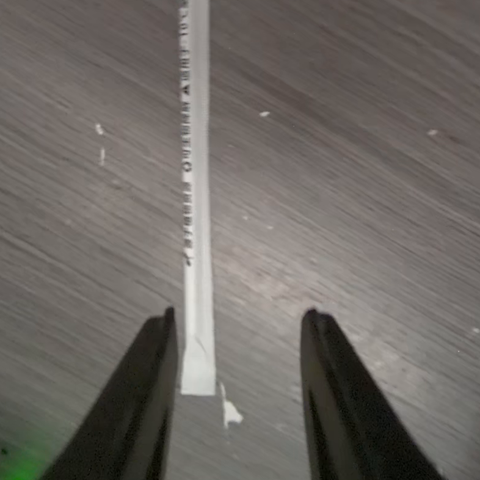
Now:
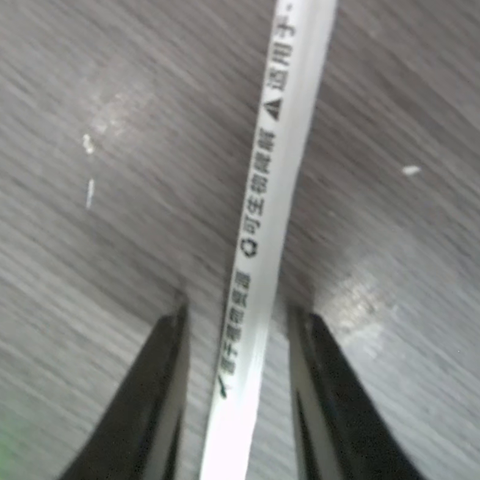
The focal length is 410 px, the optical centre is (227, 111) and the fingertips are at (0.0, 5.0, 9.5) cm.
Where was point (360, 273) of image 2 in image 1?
[254, 180]
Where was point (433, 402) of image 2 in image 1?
[313, 255]
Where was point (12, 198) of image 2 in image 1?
[61, 167]
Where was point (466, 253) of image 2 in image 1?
[305, 155]
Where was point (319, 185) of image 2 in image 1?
[220, 130]
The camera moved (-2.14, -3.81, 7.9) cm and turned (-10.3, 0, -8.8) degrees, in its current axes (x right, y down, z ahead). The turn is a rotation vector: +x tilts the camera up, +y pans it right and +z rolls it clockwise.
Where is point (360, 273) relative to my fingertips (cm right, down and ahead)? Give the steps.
In image 1: (254, 180)
Lens distortion: small
Corrected for the turn = (254, 180) rotated by (10.3, 0, 8.8) degrees = (248, 109)
Parallax in y = 109 − 273 = -164 px
Pixels from centre = 109 − 111 = -2 px
Depth = (focal length × move down − pixels from centre × move ahead) / parallax = (410 × (-3.81) − (-2) × 7.9) / (-164) = (-1562.1 − (-15.8)) / (-164) = -1546.3 / (-164) = 9.4 cm
Right of the camera ≈ 3.0 cm
Down from the camera ≈ 3.5 cm
Offset = (right, down, depth) − fingertips = (3.0, 3.5, 9.4) − (0.0, 5.0, 9.5) = (3.0, -1.5, -0.1) cm
Between the fingers? maybe
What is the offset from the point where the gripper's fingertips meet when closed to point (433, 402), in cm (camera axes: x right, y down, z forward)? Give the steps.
In image 1: (313, 255)
Lens distortion: small
Corrected for the turn = (313, 255) rotated by (10.3, 0, 8.8) degrees = (292, 187)
Parallax in y = 187 − 402 = -215 px
Pixels from centre = 187 − 111 = 76 px
Depth = (focal length × move down − pixels from centre × move ahead) / parallax = (410 × (-3.81) − 76 × 7.9) / (-215) = (-1562.1 − 600.4) / (-215) = -2162.5 / (-215) = 10.1 cm
Right of the camera ≈ 5.0 cm
Down from the camera ≈ 6.8 cm
Offset = (right, down, depth) − fingertips = (5.0, 6.8, 10.1) − (0.0, 5.0, 9.5) = (5.0, 1.8, 0.6) cm
Between the fingers? no
